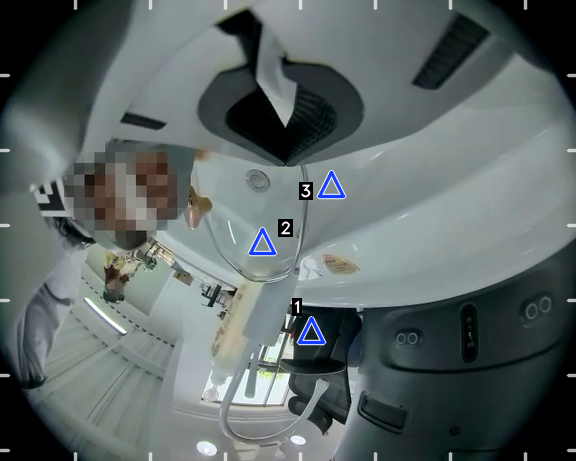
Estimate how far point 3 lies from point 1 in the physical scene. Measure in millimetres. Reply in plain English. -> That's roughly 908 millimeters.
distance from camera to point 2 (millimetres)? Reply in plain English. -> Point 2 sits about 320 millimeters away.
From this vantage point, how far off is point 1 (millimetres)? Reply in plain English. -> It's about 743 millimeters away.
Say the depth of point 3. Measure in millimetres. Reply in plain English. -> About 162 millimeters.
